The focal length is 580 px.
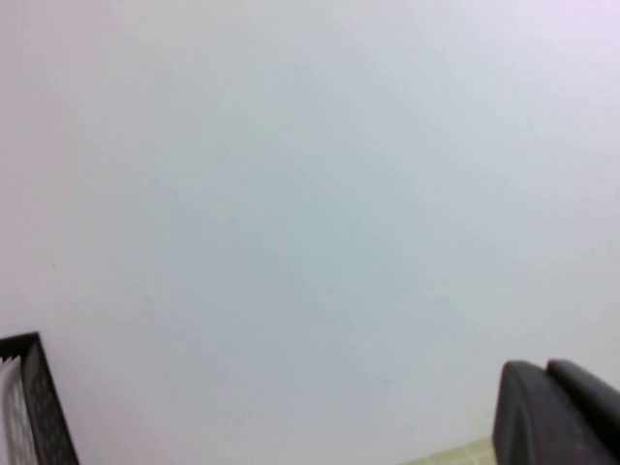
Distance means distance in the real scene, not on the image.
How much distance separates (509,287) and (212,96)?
370mm

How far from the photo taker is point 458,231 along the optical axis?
595 millimetres

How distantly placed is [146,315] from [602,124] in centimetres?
48.7

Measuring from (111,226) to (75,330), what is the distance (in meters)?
0.107

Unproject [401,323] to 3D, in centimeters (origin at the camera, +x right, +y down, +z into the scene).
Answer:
(10.5, 8.8, 61.9)

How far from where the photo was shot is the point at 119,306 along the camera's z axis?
1.793 ft

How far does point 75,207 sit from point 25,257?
65mm

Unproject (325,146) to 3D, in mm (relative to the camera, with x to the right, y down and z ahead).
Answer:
(21, -85, 533)

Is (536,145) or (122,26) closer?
(122,26)

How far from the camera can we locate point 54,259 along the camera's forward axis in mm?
519

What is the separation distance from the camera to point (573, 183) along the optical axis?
1.991 ft

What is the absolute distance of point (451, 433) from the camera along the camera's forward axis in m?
0.682

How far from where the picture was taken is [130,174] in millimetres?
500

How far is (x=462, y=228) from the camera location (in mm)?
595

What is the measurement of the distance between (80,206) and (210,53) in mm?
169

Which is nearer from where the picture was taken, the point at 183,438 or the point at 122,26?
the point at 122,26

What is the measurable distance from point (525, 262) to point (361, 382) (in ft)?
0.709

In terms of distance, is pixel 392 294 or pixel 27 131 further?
pixel 392 294

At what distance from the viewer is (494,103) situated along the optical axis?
21.96 inches

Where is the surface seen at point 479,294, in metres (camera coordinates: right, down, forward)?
(0.189, 0.059, 0.627)

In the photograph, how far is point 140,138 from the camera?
0.493m
